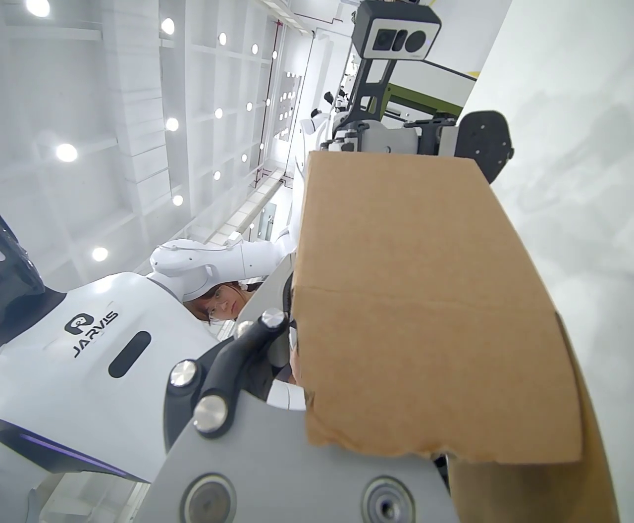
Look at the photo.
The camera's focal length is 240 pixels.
point x=432, y=282 vs point x=373, y=162, which is further away
point x=373, y=162
Which one is less deep in the scene, point x=268, y=212 or point x=523, y=289?
point x=523, y=289
How far from the camera would you say point x=146, y=298 is?
0.374 m
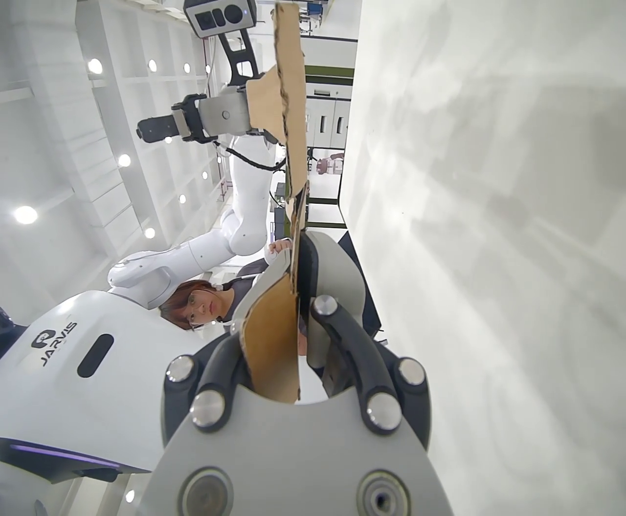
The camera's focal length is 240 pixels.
point x=490, y=374 vs point x=241, y=244, which is further away
point x=241, y=244
Which one is less deep in the scene, point x=126, y=102 or point x=199, y=53?
point x=126, y=102
How far from the camera would you say point x=103, y=222 is?
3.714 m
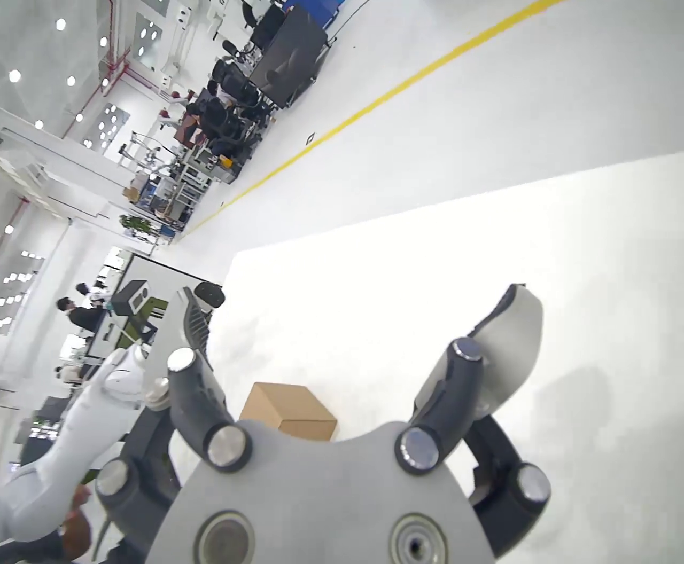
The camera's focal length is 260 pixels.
point x=536, y=328 vs point x=319, y=433, which is further away
point x=319, y=433
Which one is less deep in the scene, point x=554, y=128 or point x=144, y=73?
point x=554, y=128
How far from the camera would you say point x=362, y=231 is?
0.404 m
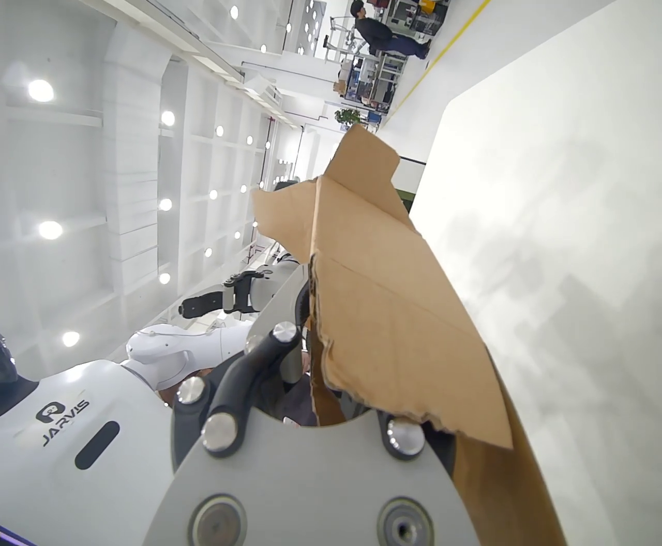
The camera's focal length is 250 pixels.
point x=567, y=292 vs point x=171, y=268, which is further away
point x=171, y=268
Which one is less deep in the scene, point x=438, y=91 or point x=221, y=247?
point x=438, y=91
How far from the camera would you say point x=124, y=294 is?
3.870 m
